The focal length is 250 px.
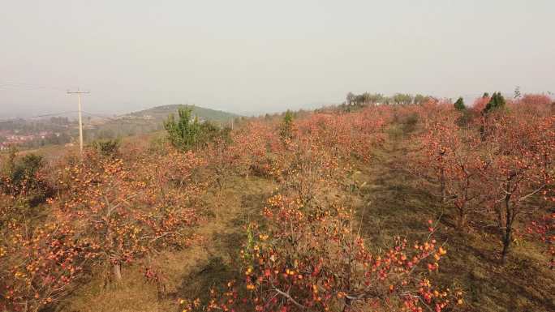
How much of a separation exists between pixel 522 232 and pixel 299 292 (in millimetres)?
12467

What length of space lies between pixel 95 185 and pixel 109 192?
4.56 ft

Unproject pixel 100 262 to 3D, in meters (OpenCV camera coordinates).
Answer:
(-8.11, 4.90, 11.21)

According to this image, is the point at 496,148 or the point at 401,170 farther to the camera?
the point at 401,170

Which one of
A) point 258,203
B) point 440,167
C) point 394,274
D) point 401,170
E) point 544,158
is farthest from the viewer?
point 401,170

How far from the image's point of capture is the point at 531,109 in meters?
32.6

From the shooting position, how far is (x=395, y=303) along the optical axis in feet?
31.0

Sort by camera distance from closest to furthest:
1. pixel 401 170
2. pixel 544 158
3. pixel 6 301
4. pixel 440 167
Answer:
pixel 6 301, pixel 544 158, pixel 440 167, pixel 401 170

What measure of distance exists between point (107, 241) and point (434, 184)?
21733 millimetres

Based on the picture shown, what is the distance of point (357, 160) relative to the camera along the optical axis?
2939cm

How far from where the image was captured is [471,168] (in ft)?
45.3

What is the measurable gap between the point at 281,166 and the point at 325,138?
377 inches

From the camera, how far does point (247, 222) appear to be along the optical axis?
1627cm

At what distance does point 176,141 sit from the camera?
24.9 m

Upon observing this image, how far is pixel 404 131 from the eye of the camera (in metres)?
40.3

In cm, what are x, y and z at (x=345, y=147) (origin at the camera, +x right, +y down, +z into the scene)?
(761, -91, 2753)

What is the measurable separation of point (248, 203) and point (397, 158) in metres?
19.1

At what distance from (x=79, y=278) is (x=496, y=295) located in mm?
18092

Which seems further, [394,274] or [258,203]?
[258,203]

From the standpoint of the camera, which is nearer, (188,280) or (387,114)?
(188,280)

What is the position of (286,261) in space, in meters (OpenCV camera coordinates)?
(0.25, 3.11, 7.22)

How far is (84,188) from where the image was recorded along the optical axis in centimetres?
1408

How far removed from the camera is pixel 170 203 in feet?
42.2
